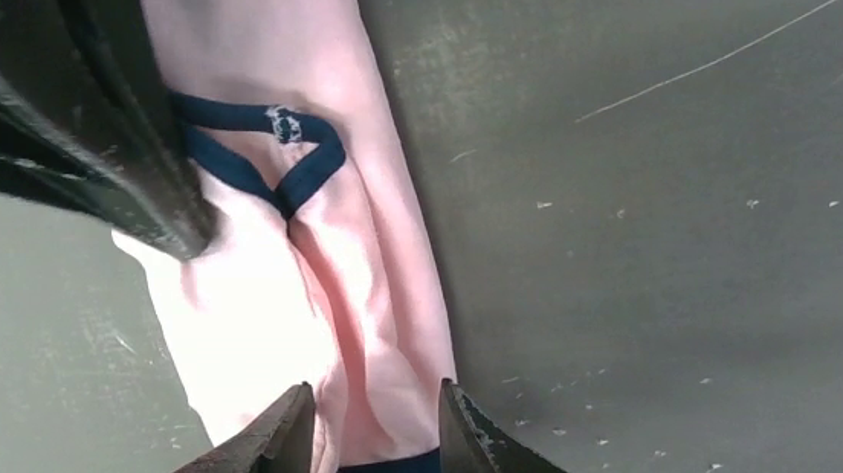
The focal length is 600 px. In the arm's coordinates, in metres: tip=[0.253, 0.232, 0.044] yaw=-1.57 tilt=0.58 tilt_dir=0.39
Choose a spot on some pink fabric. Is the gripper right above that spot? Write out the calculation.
Pink fabric: at (329, 302)
Going straight down, the gripper lands at: (384, 388)
Error right in the picture ≈ -0.016 m
Error up in the picture ≈ 0.020 m
Picture right, in the arm's axes = (cos(yaw), sin(yaw)) = (cos(-1.57), sin(-1.57)) = (0.001, -1.000)
Picture up, in the arm's axes = (-sin(yaw), cos(yaw)) = (1.000, 0.001)
Move = error right × picture right + error up × picture up = -0.016 × (0.001, -1.000) + 0.020 × (1.000, 0.001) = (0.020, 0.016) m
New position = tip + move = (0.253, 0.232) + (0.020, 0.016) = (0.273, 0.248) m
Length of the move = √(0.020² + 0.016²) = 0.026 m
Lined up (within 0.02 m)? 0.026 ≥ 0.02, so no
